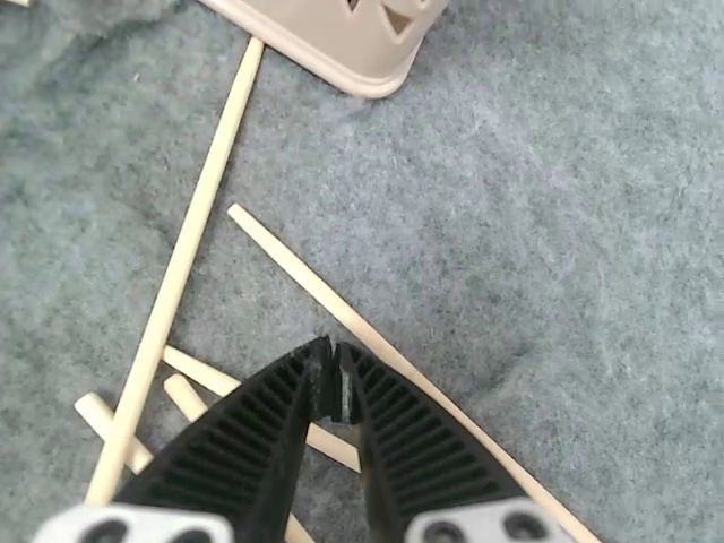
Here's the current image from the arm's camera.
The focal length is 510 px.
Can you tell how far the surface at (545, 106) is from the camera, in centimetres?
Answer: 21.3 cm
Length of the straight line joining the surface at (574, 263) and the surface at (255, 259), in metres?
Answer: 0.124 m
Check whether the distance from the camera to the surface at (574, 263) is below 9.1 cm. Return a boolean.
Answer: false
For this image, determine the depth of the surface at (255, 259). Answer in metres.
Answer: 0.156 m
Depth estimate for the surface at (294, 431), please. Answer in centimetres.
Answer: 10.3 cm
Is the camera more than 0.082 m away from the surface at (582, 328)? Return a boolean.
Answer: true
